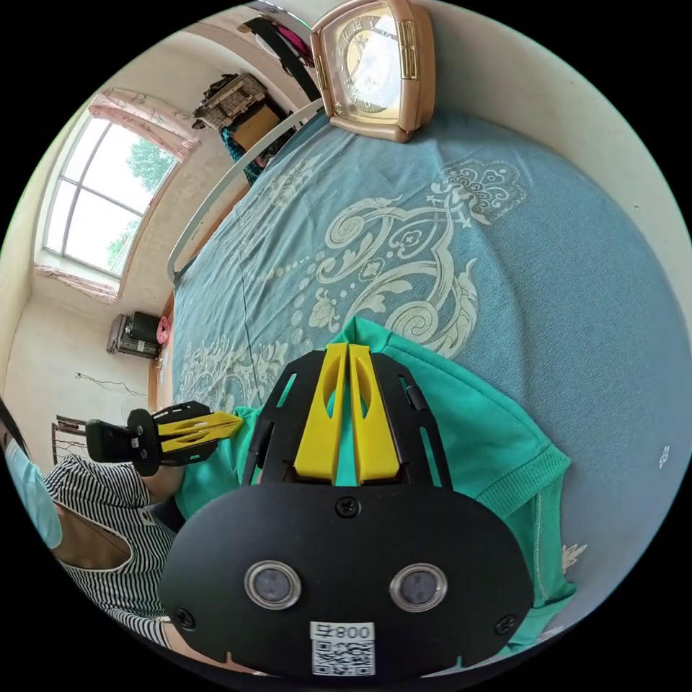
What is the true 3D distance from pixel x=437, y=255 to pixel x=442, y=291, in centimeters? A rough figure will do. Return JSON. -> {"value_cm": 4}
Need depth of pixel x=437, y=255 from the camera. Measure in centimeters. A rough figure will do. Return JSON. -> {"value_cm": 17}
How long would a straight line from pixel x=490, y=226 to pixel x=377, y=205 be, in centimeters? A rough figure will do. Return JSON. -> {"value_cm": 14}
